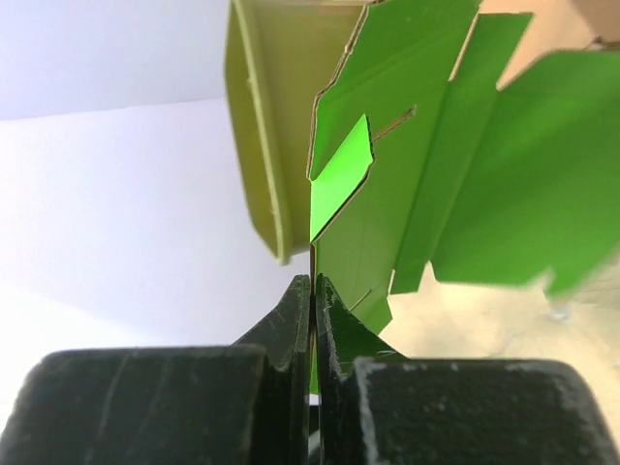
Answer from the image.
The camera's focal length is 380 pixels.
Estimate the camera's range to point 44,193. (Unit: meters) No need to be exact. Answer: About 0.78 meters
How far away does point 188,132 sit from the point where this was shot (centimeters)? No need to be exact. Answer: About 85 centimeters
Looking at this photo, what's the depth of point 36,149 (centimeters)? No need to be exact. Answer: About 79 centimeters
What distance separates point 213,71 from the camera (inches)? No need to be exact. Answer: About 31 inches
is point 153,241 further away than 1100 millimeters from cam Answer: Nope
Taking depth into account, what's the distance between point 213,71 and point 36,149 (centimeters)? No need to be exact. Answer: About 41 centimeters
